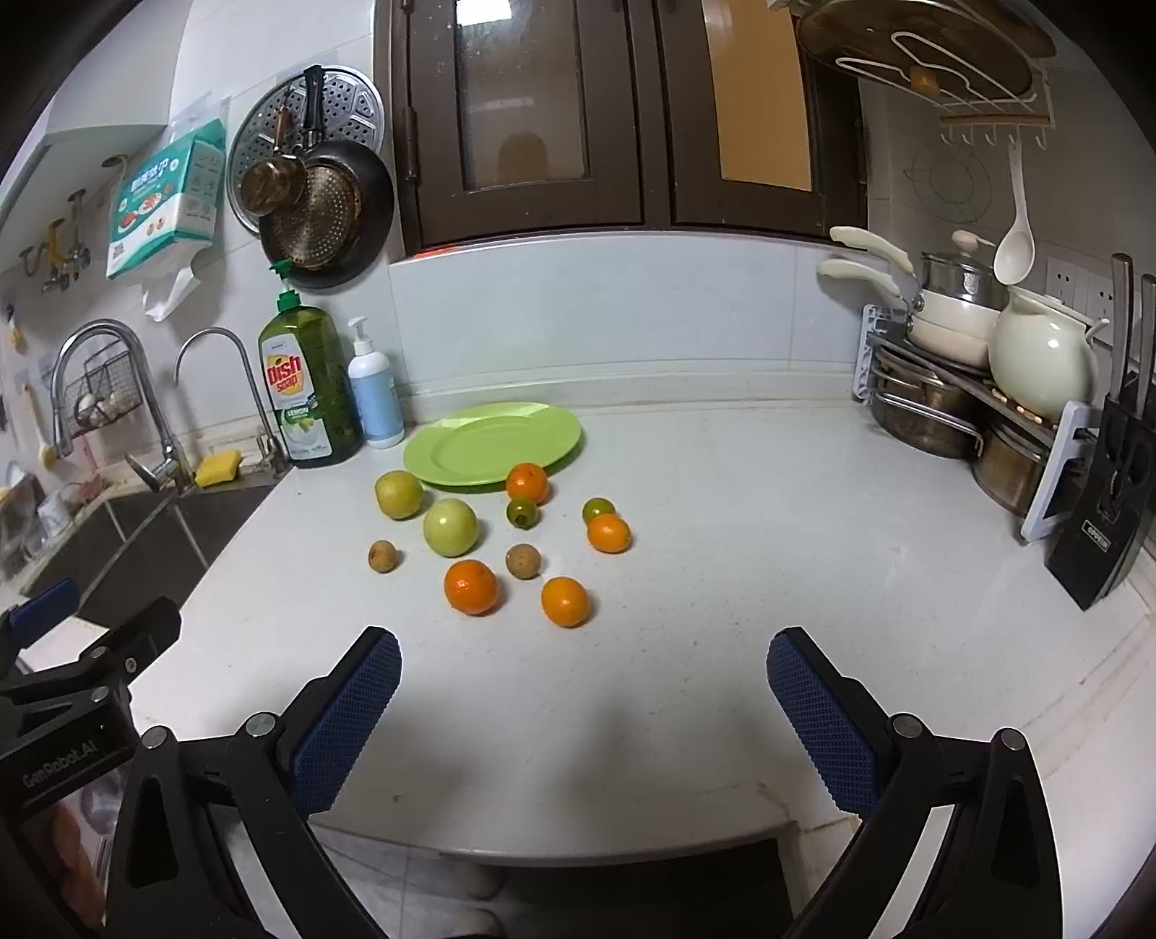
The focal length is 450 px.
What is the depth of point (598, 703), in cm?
25.2
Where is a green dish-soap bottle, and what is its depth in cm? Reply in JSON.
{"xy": [303, 363], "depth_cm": 47.0}
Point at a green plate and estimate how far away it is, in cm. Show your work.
Position in the image: (475, 445)
Endpoints: (403, 461), (580, 425)
Span in the image = sqrt((580 - 403)**2 + (461 - 425)**2) = 181 px
Physical span ~ 21.9 cm
Depth = focal length * physical span / span in the image = 450 * 21.9 / 181 = 54.4 cm
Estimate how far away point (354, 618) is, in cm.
31.6
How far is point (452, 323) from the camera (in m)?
0.581
